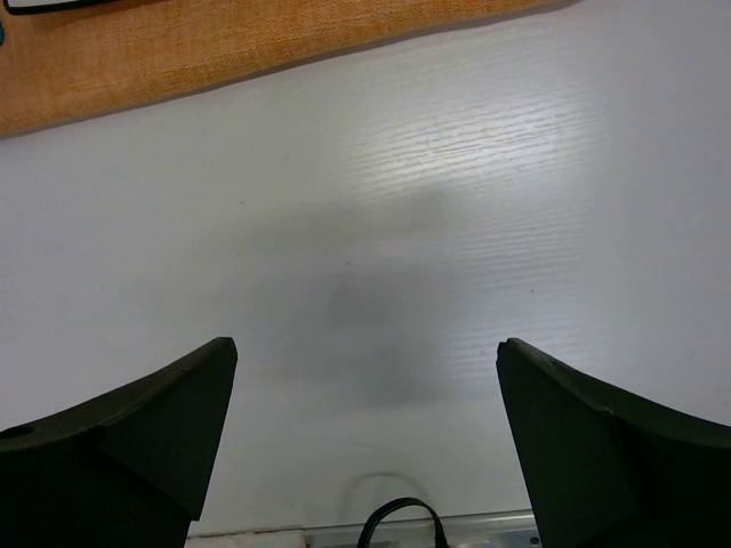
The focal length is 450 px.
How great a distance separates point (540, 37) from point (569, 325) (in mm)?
168

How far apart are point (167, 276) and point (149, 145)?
85mm

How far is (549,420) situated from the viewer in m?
0.107

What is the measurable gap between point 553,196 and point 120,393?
24.2 centimetres

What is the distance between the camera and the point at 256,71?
26.6 cm

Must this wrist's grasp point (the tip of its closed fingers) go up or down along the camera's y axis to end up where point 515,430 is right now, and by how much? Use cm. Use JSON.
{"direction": "down", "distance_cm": 2.3}

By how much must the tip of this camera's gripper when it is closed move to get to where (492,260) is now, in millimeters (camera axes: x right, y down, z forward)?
(75, -33, 124)

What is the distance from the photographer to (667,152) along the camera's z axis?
250 mm

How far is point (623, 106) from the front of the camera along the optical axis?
0.814 feet

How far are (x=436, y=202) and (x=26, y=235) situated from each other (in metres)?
0.277

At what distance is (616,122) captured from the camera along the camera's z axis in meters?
0.250

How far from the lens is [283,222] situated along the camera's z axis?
0.927 feet

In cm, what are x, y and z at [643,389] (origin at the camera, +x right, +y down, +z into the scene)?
(16.9, 6.9, 27.8)

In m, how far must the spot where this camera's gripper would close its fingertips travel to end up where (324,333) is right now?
0.149

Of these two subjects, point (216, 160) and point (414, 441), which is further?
point (414, 441)

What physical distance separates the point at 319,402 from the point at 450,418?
0.089 m

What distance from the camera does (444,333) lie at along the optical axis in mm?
286

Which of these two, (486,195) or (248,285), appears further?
(248,285)

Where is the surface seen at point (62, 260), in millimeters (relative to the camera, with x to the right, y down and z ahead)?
(-213, -13, 304)

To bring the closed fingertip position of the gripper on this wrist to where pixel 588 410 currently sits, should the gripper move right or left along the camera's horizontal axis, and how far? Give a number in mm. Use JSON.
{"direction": "right", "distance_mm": 45}

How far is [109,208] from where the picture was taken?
293 mm

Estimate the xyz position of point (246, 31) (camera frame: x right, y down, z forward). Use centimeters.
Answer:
(-7.0, -13.6, 24.3)

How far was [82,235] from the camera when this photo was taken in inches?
11.76

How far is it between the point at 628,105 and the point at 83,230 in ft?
1.134

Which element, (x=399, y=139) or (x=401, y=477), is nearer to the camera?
(x=399, y=139)
